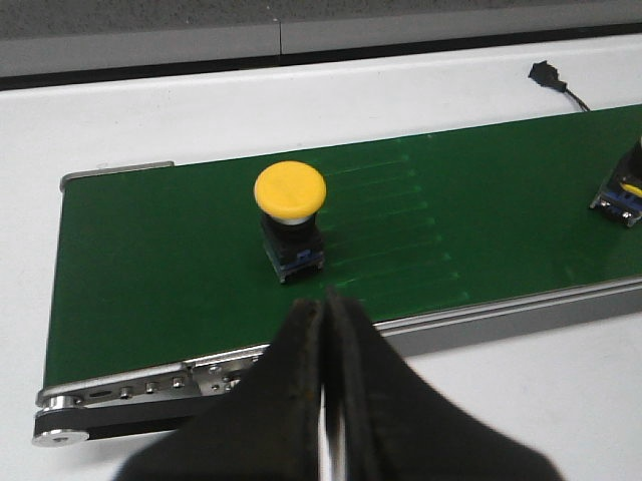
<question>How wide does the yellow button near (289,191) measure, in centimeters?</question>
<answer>3.5 cm, roughly.</answer>
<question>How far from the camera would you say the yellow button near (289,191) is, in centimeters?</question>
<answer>About 25.2 cm.</answer>
